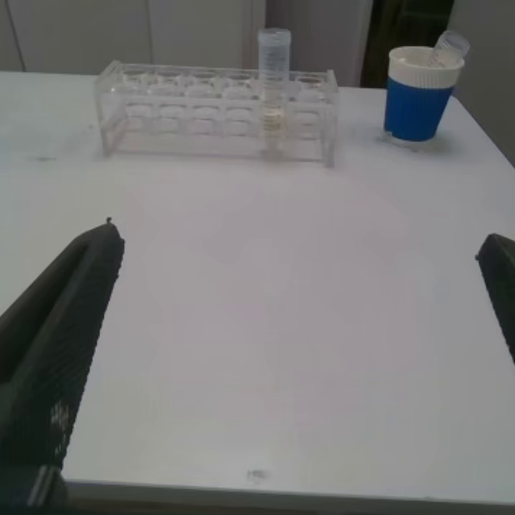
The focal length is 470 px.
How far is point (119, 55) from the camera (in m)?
1.352
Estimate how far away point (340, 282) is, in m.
0.347
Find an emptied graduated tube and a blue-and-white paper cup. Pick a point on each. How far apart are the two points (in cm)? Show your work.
Emptied graduated tube: pixel (272, 36), depth: about 42.8 cm
Blue-and-white paper cup: pixel (420, 84), depth: about 47.8 cm
Offset across the image: about 15.4 cm
Depth offset = 47.8 - 42.8 = 5.0 cm
Distance = sqrt(offset across the image^2 + depth offset^2) = sqrt(15.4^2 + 5.0^2) = 16.2 cm
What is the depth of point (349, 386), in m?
0.276
